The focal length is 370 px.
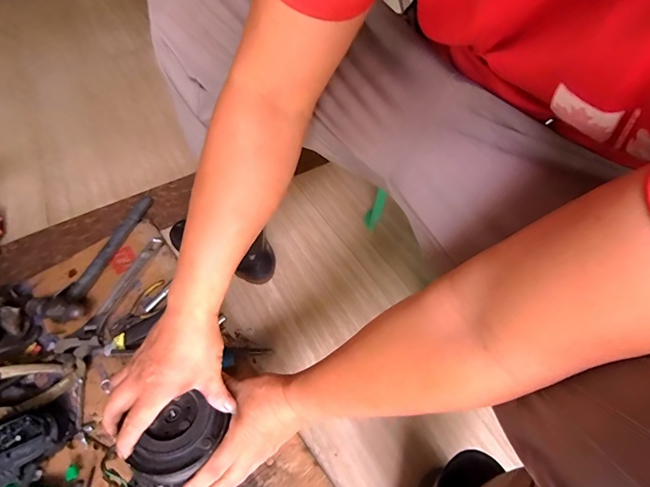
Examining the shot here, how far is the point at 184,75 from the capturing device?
48.0 centimetres

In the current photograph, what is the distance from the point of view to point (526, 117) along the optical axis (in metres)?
0.32

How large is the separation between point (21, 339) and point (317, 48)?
72.4cm

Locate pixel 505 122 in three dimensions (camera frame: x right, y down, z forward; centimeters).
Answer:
(15.5, -10.5, 32.5)

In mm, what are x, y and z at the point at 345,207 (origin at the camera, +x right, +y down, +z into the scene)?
(46, -83, 850)

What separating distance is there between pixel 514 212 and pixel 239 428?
0.34 meters

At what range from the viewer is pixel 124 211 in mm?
881

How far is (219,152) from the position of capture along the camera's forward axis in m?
0.34

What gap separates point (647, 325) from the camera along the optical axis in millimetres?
170

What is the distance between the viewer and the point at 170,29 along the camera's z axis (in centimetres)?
45.2

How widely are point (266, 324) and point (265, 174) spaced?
0.39 meters

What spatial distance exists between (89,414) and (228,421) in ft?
1.08

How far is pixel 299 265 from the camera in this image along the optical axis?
76.2cm

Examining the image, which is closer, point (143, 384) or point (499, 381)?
point (499, 381)

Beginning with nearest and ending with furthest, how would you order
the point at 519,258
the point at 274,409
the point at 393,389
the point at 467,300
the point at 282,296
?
the point at 519,258 < the point at 467,300 < the point at 393,389 < the point at 274,409 < the point at 282,296

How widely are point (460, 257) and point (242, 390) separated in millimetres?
278

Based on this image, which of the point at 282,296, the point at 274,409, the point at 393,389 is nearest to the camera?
the point at 393,389

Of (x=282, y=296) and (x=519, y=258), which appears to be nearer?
(x=519, y=258)

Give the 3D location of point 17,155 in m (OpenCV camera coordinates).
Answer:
(-0.893, -0.255, 1.032)

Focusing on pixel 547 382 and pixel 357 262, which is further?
pixel 357 262

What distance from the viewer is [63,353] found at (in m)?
0.62

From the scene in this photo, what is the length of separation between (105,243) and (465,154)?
30.01 inches

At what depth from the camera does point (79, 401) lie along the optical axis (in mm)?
586
